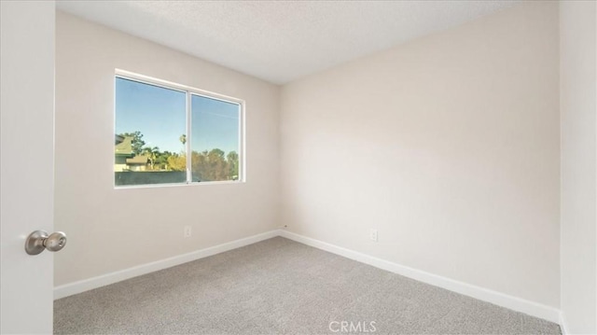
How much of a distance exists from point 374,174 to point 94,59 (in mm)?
2939

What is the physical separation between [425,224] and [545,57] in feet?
5.24

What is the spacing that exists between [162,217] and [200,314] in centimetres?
122

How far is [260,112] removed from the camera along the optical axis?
11.8 ft

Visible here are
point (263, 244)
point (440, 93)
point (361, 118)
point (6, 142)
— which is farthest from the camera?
point (263, 244)

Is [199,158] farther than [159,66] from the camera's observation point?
Yes

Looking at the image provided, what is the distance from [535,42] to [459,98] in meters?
0.59

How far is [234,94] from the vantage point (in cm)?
327

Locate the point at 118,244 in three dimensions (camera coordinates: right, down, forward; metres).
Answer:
(-1.72, 0.73, 2.32)

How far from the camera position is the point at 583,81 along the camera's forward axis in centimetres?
134

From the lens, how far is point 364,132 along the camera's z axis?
2.84 meters

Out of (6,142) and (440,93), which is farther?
(440,93)

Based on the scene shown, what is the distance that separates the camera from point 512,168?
1929mm

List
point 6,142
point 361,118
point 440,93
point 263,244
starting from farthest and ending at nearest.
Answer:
point 263,244 > point 361,118 > point 440,93 > point 6,142

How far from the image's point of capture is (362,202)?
9.39ft

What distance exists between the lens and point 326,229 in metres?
3.22

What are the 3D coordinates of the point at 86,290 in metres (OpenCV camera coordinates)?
(-1.85, 1.07, 2.11)

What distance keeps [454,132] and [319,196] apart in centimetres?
174

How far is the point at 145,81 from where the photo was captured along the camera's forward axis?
2.59 meters

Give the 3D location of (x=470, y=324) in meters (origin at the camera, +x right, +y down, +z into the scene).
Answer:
(1.24, 1.13, 1.74)

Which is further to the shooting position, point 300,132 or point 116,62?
point 300,132

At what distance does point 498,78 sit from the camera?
1.98m

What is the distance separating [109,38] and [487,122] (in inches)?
136
